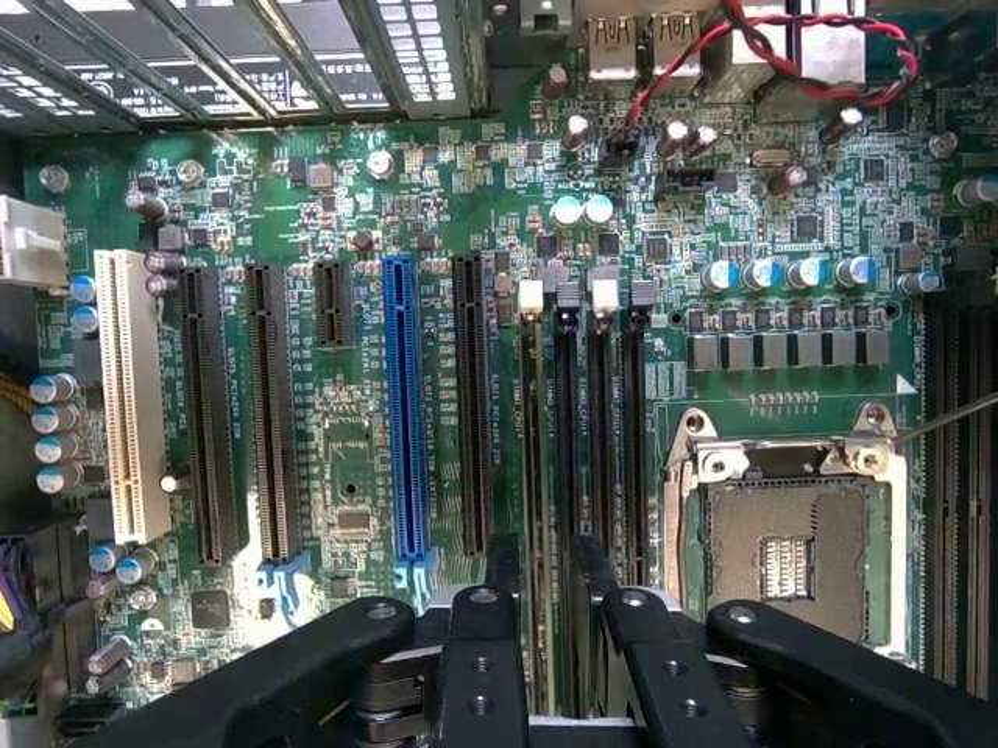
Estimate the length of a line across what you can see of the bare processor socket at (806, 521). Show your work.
Real size: about 7.8 cm
Endpoints: (663, 512), (907, 528)
Size in the image = sqrt((907 - 663)^2 + (528 - 512)^2) = 245 px
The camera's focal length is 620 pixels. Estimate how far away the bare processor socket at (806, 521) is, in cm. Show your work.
Distance from the camera = focal length * real size / size in the image = 620 * 7.8 / 245 = 19.7 cm
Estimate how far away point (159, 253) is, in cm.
18.2
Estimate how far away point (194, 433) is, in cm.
18.5
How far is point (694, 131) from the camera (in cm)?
17.9
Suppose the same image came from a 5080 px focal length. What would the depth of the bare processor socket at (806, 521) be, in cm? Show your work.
Distance from the camera = focal length * real size / size in the image = 5080 * 7.8 / 245 = 161.7 cm
